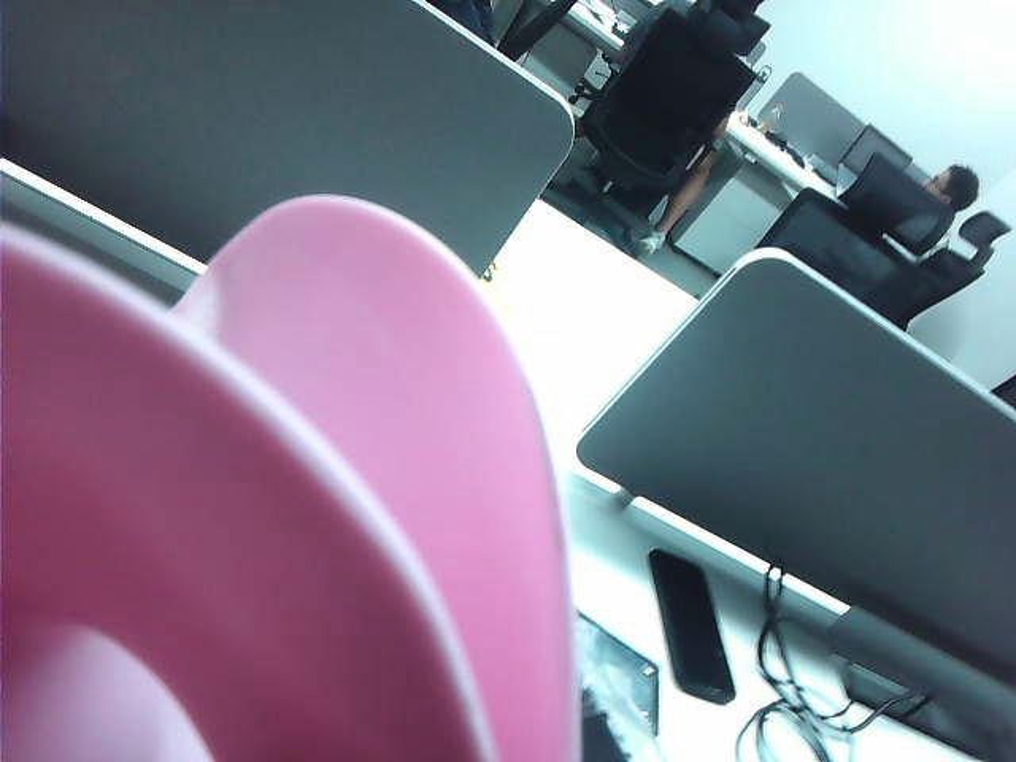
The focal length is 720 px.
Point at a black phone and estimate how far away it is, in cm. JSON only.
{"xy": [692, 624], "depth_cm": 77.4}
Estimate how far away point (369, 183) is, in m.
0.652
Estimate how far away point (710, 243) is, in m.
4.174
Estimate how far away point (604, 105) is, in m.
3.304
